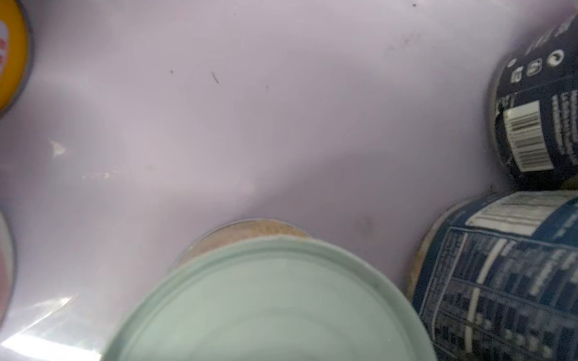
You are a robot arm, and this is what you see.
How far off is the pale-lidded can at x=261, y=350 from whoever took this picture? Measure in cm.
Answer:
7.0
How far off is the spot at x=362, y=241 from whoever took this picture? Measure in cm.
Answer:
13.5
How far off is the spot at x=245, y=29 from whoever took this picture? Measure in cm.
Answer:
13.2
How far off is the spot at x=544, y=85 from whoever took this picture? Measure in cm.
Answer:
11.4
